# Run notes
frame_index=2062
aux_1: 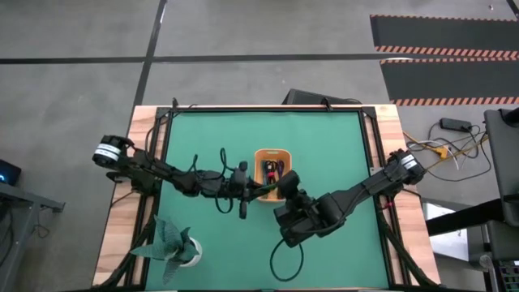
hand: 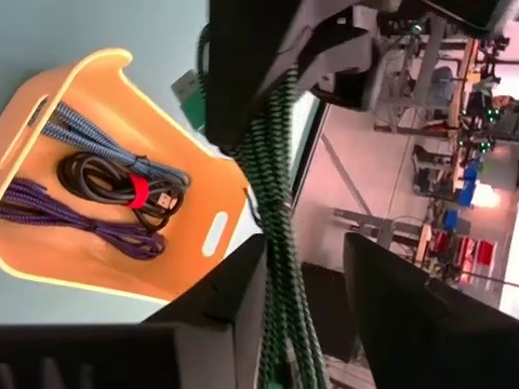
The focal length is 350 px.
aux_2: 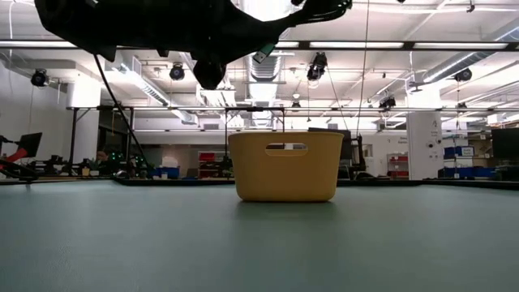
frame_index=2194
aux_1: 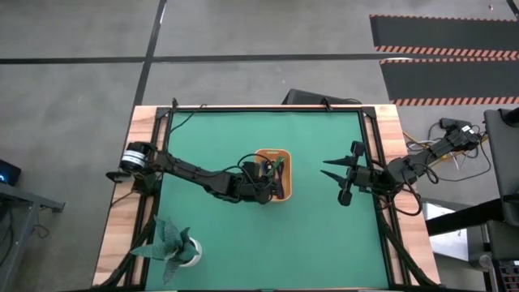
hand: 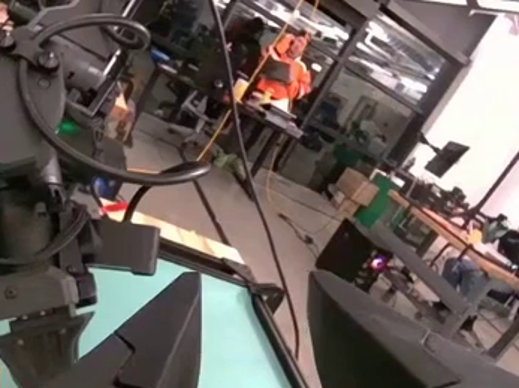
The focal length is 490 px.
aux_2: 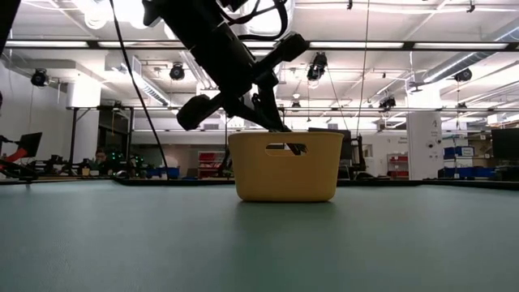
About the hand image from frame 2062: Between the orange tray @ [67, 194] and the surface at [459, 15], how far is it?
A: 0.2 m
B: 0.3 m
B
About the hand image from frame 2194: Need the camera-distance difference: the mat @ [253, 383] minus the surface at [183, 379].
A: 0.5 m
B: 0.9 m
A
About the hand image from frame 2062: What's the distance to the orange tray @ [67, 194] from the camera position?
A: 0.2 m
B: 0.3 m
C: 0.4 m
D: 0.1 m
B
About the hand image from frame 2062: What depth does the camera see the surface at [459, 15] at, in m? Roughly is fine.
0.1 m
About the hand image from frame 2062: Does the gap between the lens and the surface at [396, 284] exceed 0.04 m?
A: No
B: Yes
B
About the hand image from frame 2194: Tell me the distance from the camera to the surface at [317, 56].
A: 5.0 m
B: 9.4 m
A
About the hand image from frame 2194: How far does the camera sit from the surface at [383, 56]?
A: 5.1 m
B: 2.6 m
A
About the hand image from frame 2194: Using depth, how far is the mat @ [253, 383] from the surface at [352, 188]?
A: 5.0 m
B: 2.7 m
A
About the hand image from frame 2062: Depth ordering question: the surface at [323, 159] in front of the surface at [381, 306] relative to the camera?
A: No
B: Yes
A
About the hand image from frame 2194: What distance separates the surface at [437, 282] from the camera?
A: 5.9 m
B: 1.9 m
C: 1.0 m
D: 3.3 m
D
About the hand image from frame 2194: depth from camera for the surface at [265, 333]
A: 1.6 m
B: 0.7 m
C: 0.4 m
B
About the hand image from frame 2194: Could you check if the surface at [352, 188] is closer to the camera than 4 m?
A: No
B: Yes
A
